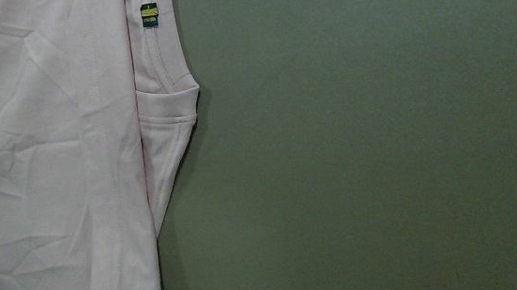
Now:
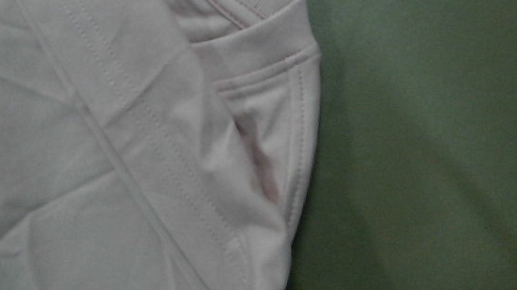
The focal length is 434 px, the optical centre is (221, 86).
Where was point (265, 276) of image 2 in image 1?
[114, 241]
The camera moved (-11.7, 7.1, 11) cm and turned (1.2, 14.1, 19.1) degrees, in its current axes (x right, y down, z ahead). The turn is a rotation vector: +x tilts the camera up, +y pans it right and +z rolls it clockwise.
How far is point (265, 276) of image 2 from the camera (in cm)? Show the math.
Match in image 1: (114, 241)
Lens distortion: small
With the camera's turn undone = (114, 241) rotated by (-1.2, -14.1, -19.1) degrees = (58, 312)
Disparity in x = 58 − 265 = -207 px
Pixels from centre = 58 − 221 = -163 px
Depth = (focal length × move right − pixels from centre × move ahead) ÷ disparity = (434 × (-11.7) − (-163) × 11) ÷ (-207) = (-5077.8 − (-1793)) ÷ (-207) = -3284.8 ÷ (-207) = 15.9 cm
